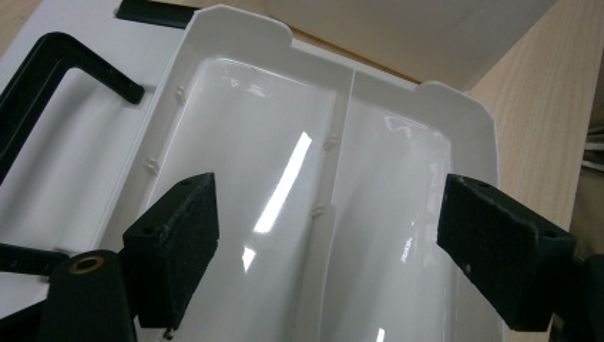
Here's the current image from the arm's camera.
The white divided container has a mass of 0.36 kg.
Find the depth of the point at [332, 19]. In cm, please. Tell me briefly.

I'd say 19.7 cm.

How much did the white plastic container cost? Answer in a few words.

Can't tell from the photo.

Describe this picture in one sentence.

Two black gripper fingers are held apart over a glossy white plastic tray with a divider, which rests on a light wood-look surface beside a white object with a black handle-like bar.

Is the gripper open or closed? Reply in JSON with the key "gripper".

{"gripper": "open"}

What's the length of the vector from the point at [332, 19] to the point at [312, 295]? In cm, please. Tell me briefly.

I'd say 16.5 cm.

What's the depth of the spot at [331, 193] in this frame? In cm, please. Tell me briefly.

Roughly 16.1 cm.

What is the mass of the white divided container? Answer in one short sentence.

The white divided container has a mass of 0.36 kg.

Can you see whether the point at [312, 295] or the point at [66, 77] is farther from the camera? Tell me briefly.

The point at [66, 77], I'd say.

